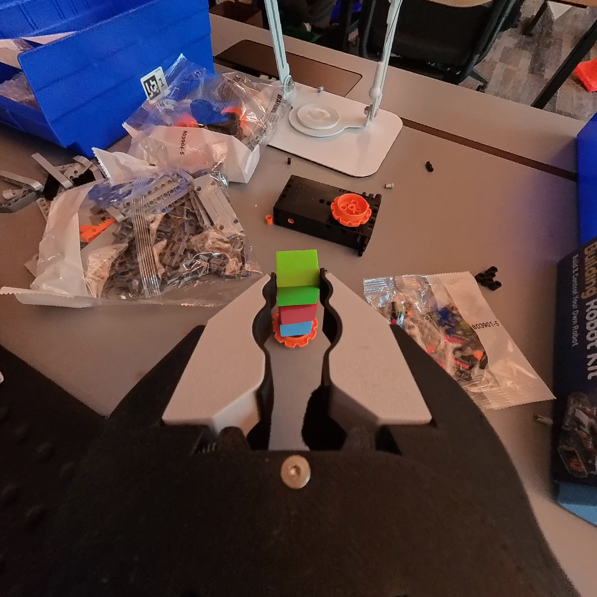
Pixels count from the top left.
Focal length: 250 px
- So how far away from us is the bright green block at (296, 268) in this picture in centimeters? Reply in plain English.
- That's 14.5cm.
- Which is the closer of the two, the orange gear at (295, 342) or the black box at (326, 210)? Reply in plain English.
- That's the orange gear.
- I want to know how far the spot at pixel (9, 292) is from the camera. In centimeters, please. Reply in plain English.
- About 18.1cm from the camera.
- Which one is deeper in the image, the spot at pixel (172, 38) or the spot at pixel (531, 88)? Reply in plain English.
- The spot at pixel (531, 88) is more distant.
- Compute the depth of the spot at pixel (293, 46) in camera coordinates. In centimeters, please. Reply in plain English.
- Somewhere near 49.1cm.
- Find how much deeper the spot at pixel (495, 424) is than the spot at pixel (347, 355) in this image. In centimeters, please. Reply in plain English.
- Something like 11.7cm.
